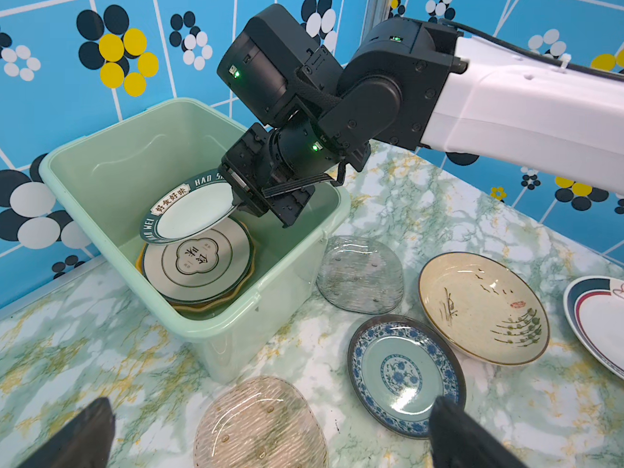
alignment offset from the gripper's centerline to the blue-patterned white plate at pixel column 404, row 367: right 19.0 cm and down 27.2 cm
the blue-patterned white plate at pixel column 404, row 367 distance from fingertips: 41.8 cm
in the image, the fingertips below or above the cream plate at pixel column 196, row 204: below
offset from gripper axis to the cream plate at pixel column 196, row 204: left 10.7 cm and down 10.5 cm
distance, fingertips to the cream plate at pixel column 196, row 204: 43.5 cm
